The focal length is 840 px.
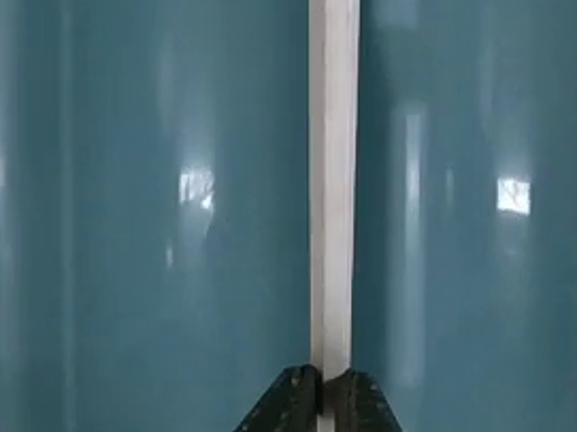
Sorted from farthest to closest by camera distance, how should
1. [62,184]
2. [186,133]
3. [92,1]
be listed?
[186,133] > [92,1] > [62,184]

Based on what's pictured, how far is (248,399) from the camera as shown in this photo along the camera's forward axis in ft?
1.079

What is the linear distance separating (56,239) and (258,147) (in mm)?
89

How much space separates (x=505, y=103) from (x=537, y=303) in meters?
0.083

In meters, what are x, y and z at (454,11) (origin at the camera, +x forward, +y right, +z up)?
(0.322, 0.064, 0.078)

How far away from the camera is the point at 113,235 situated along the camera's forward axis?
310mm

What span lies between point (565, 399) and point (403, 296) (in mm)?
117

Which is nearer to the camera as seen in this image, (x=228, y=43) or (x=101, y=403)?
(x=101, y=403)

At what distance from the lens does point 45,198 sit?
0.896 ft

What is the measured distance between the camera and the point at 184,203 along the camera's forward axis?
0.328m

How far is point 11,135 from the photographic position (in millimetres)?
251

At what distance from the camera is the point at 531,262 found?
33.9cm

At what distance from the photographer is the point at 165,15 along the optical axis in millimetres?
330

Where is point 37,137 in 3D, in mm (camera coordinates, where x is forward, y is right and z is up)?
(269, -78, 24)

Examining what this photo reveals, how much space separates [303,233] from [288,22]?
8.2 centimetres

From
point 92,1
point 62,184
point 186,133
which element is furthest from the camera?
point 186,133

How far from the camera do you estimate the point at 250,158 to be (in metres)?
0.332

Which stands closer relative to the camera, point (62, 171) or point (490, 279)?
point (62, 171)

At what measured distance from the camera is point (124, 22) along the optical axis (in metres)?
0.319

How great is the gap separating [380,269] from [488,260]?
0.267ft

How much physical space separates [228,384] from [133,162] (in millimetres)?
93

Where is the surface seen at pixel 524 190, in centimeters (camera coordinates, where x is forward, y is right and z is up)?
(33.9, 9.7, 1.0)
